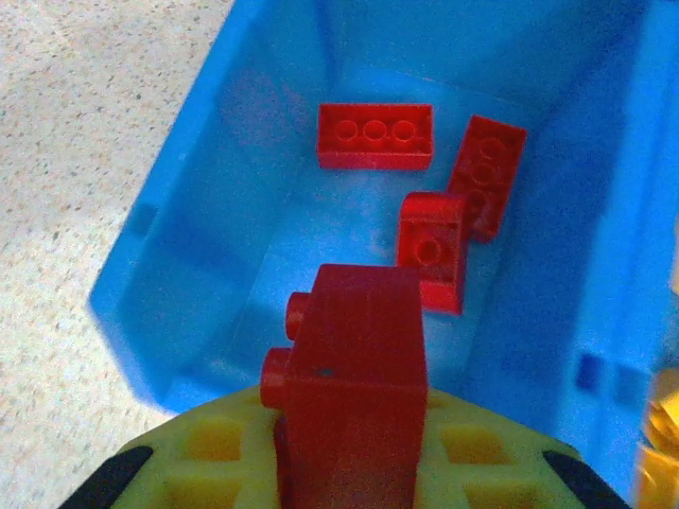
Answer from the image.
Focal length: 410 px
Which one is closer up, the red brick @ (x=355, y=392) or the surface at (x=313, y=102)?
red brick @ (x=355, y=392)
Report the depth value at the surface at (x=12, y=296). Use meters. Just the number.
0.249
please estimate depth for the surface at (x=314, y=197)
Use meters. Just the number.
0.247
Tell me the distance from the camera to the surface at (x=283, y=23). Use meters. Just the number.
0.173
Report the depth value at the surface at (x=357, y=129). Use meters. Just the number.
0.232
I want to know how far the surface at (x=357, y=129) is from the red brick @ (x=355, y=392). Use meters. Just the number.
0.197
camera to the surface at (x=666, y=347) distance pls
Use meters. Just the number.
0.213
